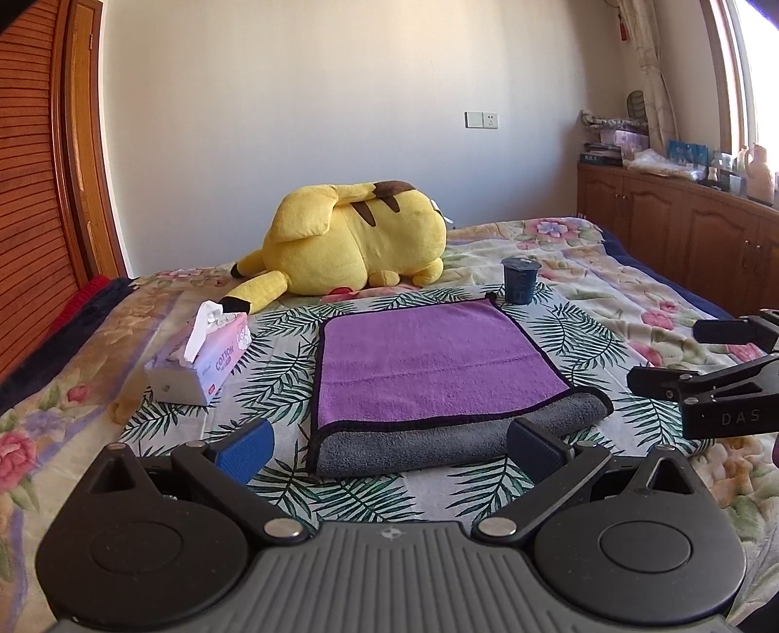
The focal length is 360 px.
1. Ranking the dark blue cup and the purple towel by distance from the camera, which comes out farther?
dark blue cup
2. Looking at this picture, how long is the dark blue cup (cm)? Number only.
8.1
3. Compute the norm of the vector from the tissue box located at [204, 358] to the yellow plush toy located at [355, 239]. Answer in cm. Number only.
41.1
